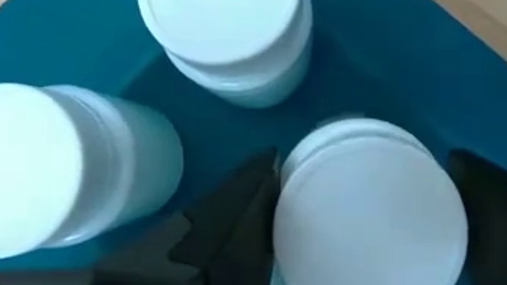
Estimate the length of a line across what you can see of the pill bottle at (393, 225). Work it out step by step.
Real size ≈ 3.4 cm
Endpoints: (273, 225), (467, 225)
Apparent size = 467 − 273 = 194 px
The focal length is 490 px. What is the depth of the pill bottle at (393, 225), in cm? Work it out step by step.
Distance from the camera = focal length × real size ÷ apparent size = 490 × 3.4 ÷ 194 = 8.6 cm
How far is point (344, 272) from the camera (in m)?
0.085
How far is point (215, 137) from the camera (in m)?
0.169
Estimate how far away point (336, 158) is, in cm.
8.6
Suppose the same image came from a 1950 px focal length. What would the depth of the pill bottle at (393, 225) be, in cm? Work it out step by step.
Distance from the camera = focal length × real size ÷ apparent size = 1950 × 3.4 ÷ 194 = 34.2 cm
